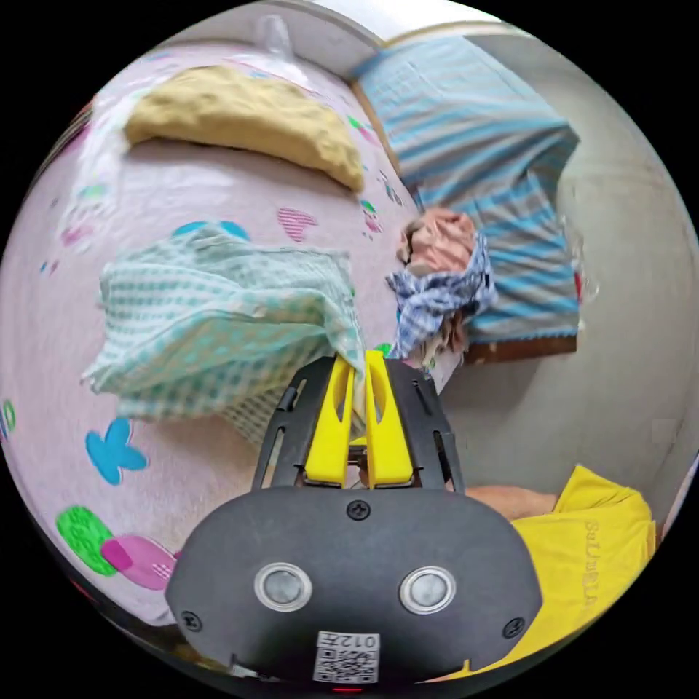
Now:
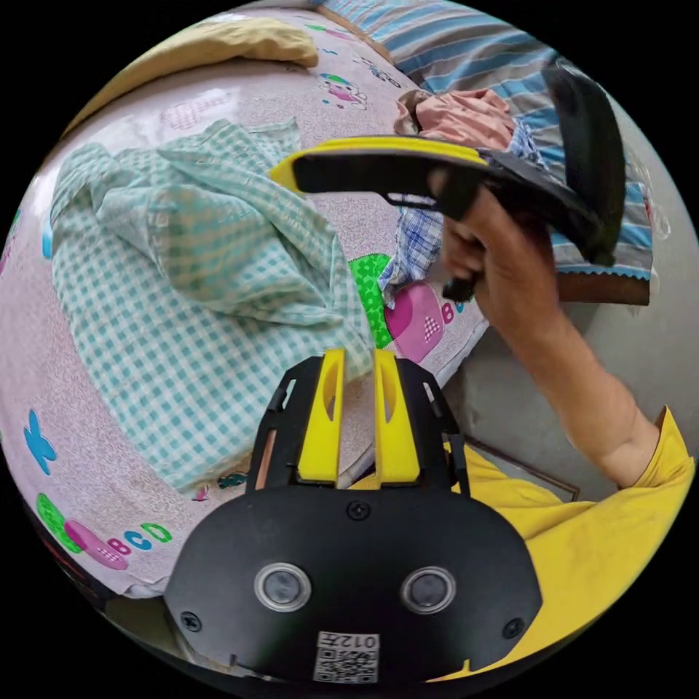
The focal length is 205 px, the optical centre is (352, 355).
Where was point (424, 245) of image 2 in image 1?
[410, 338]
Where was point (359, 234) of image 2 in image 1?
[378, 332]
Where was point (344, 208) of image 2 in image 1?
[372, 317]
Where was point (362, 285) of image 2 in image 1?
hidden
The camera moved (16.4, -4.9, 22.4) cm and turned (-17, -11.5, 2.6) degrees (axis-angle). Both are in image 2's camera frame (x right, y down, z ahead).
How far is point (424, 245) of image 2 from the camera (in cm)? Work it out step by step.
In image 1: (410, 338)
Lens distortion: too large to triangulate
Depth ≈ 29.4 cm
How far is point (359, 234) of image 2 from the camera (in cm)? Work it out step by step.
In image 1: (378, 332)
Lens distortion: too large to triangulate
Depth ≈ 27.8 cm
